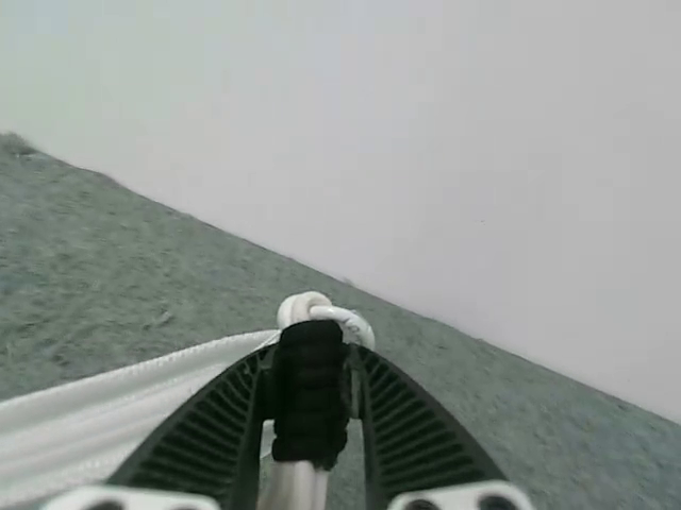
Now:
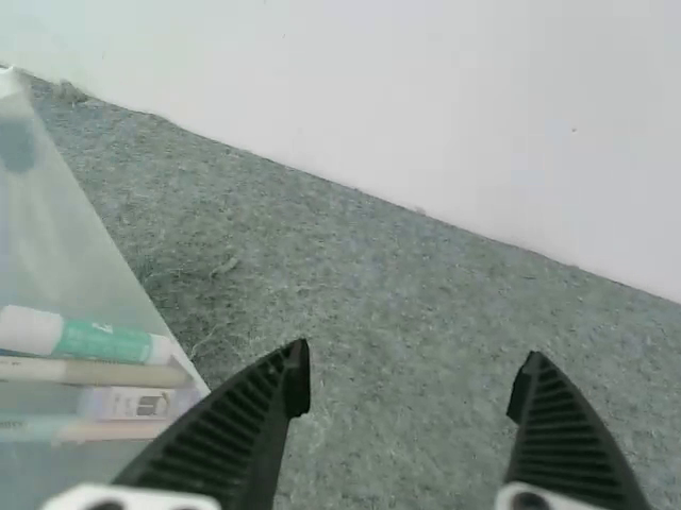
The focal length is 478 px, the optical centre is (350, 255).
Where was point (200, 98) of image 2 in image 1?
[149, 162]
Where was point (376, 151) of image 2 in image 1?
[312, 225]
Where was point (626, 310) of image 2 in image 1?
[525, 382]
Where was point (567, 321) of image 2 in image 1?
[475, 388]
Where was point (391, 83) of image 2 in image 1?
[329, 167]
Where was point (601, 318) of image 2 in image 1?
[504, 387]
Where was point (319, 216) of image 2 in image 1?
[254, 279]
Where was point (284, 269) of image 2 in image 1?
[216, 326]
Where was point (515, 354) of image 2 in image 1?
hidden
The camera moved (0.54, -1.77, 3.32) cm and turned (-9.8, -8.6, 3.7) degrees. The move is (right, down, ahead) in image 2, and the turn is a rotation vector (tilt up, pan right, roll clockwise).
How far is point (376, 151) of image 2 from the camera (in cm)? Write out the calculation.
Same point in image 1: (312, 225)
Lens distortion: small
Without the rotation = (312, 225) rotated by (9.8, 8.6, -3.7) degrees = (379, 141)
Parallax in y = 141 - 151 = -10 px
Pixels from centre = 141 - 255 = -114 px
Depth = (focal length * move down - pixels from centre * move ahead) / parallax = (478 * (-1.77) - (-114) * 3.32) / (-10) = (-846.06 - (-378.48)) / (-10) = -467.58 / (-10) = 46.8 cm
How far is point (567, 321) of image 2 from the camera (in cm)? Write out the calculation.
Same point in image 1: (475, 388)
Lens distortion: small
Without the rotation = (475, 388) rotated by (9.8, 8.6, -3.7) degrees = (556, 297)
Parallax in y = 297 - 321 = -24 px
Pixels from centre = 297 - 255 = 42 px
Depth = (focal length * move down - pixels from centre * move ahead) / parallax = (478 * (-1.77) - 42 * 3.32) / (-24) = (-846.06 - 139.44) / (-24) = -985.5 / (-24) = 41.1 cm
